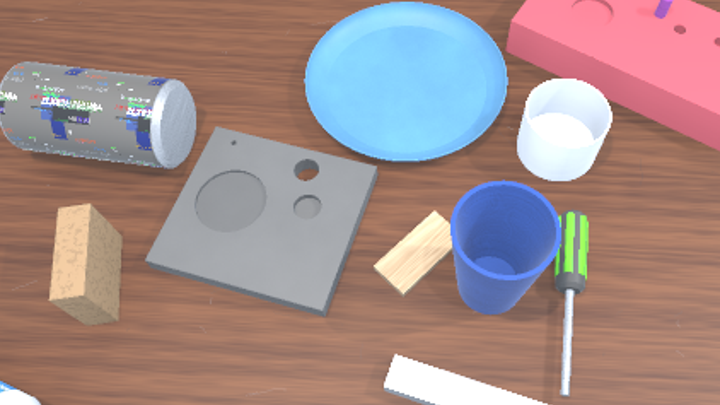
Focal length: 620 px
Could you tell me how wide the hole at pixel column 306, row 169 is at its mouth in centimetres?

Approximately 1.9 cm

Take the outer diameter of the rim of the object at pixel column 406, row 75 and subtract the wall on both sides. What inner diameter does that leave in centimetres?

Approximately 16.3 cm

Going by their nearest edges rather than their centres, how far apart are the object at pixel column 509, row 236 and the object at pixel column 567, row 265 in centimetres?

Approximately 2.0 cm

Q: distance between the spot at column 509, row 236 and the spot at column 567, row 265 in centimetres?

Approximately 4.6 cm

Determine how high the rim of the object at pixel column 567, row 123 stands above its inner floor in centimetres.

Approximately 4.1 cm

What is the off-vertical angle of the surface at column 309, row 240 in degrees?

Approximately 90 degrees

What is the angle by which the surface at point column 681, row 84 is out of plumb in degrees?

Approximately 89 degrees

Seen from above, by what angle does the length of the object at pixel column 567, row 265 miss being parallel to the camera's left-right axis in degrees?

Approximately 79 degrees

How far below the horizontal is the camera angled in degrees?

Approximately 60 degrees

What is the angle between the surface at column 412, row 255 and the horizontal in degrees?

Approximately 0 degrees

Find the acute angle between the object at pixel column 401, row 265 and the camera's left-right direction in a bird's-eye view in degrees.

Approximately 43 degrees

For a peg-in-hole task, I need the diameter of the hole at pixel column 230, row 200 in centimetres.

Approximately 5.3 cm

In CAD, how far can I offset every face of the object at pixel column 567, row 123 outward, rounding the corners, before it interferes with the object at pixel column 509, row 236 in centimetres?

Approximately 7.1 cm

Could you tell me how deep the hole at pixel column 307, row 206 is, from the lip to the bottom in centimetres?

Approximately 0.5 cm

